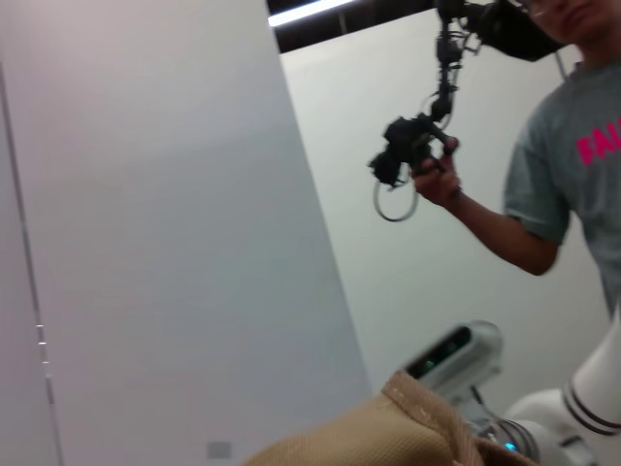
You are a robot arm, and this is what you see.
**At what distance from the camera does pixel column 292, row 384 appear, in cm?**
Pixel column 292, row 384 sits about 75.7 cm away.

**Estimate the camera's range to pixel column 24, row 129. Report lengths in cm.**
Roughly 86.6 cm from the viewpoint.

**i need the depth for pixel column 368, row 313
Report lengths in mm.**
Pixel column 368, row 313 sits about 1925 mm away.

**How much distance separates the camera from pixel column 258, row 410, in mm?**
750 mm.

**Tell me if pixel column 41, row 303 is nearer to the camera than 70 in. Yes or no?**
Yes.

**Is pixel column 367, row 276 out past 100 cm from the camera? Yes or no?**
Yes.

